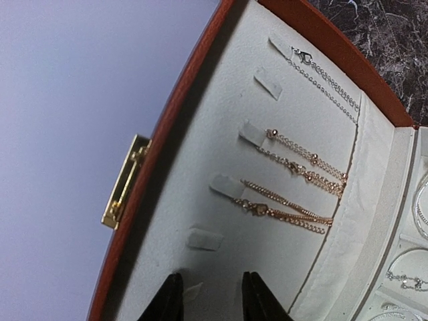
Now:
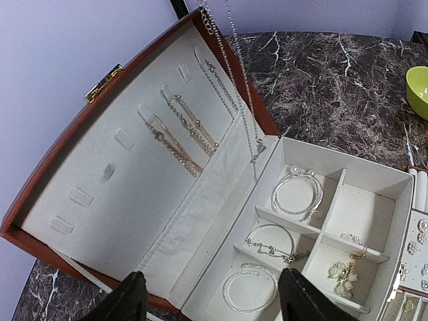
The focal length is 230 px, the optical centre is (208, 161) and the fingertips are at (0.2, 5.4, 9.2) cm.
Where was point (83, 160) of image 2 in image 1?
[149, 288]
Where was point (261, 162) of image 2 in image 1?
[401, 174]
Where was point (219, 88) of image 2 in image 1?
[327, 86]
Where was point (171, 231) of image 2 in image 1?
[298, 311]
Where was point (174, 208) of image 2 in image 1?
[299, 286]
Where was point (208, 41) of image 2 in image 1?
[284, 14]
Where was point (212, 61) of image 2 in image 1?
[303, 46]
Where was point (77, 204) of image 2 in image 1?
out of view
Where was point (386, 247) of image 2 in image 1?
out of view
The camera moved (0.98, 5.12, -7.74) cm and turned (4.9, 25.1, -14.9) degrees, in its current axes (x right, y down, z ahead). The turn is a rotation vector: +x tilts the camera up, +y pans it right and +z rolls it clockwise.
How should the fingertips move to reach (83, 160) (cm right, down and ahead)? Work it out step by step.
In image 1: (149, 288)
Lens distortion: too large to triangulate
Depth ≈ 14.0 cm
Right of the camera ≈ -8.5 cm
Down from the camera ≈ -0.1 cm
Offset = (right, down, depth) − fingertips = (-8.5, -0.1, 14.0) − (0.2, 5.4, 9.2) = (-8.7, -5.5, 4.8) cm
If I closed now, would that point be between the fingertips? no
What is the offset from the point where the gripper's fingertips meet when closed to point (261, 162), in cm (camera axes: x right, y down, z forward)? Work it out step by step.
In image 1: (401, 174)
Lens distortion: too large to triangulate
Depth ≈ 25.4 cm
Right of the camera = (x − centre x) × depth ÷ focal length = (261 − 208) × 25.4 ÷ 230 = 5.9 cm
Down from the camera = (y − centre y) × depth ÷ focal length = (162 − 161) × 25.4 ÷ 230 = 0.1 cm
Offset = (right, down, depth) − fingertips = (5.9, 0.1, 25.4) − (0.2, 5.4, 9.2) = (5.7, -5.3, 16.2) cm
If I closed now, would that point be between the fingertips? no
